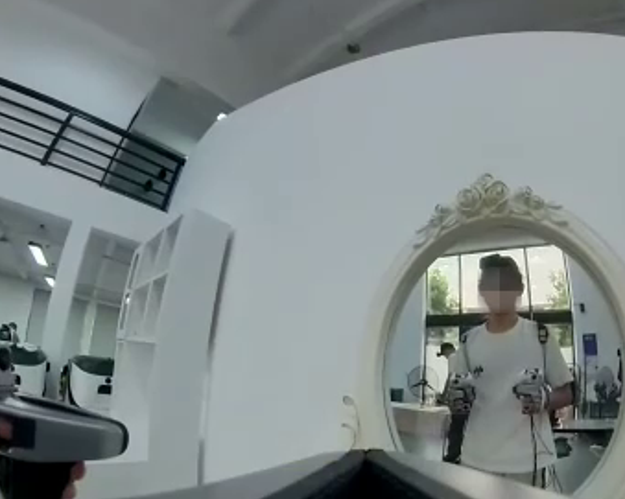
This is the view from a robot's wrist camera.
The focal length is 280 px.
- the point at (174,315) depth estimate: 118.5 cm
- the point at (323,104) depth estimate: 125.6 cm
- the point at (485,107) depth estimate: 61.3 cm
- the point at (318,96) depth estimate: 135.0 cm
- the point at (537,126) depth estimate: 49.6 cm
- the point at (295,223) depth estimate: 99.0 cm
